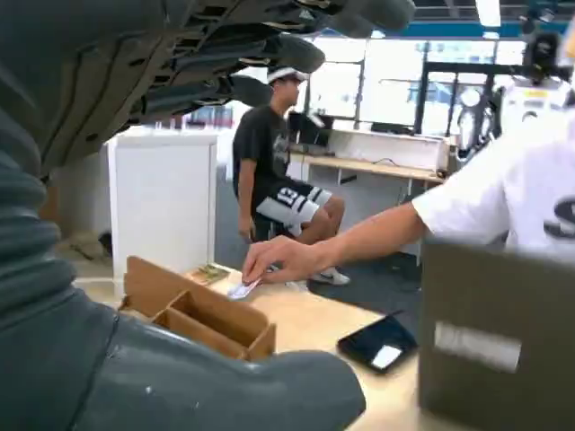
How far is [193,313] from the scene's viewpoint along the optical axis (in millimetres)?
340

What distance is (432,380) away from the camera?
34.8 centimetres

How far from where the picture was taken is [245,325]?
310 millimetres

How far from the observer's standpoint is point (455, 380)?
335mm

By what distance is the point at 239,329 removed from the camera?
314 millimetres

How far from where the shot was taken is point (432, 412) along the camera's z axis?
0.36 metres

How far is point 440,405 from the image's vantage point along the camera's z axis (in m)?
0.35
